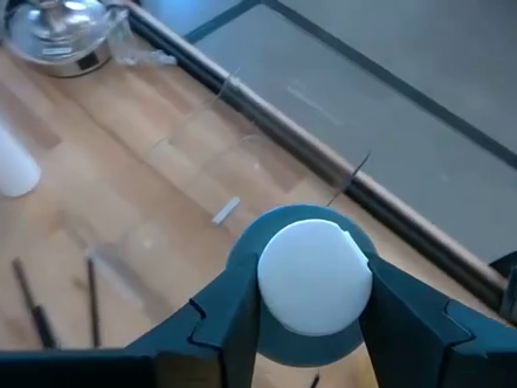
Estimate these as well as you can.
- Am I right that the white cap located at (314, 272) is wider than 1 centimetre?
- Yes
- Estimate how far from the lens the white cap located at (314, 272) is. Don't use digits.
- Nine centimetres
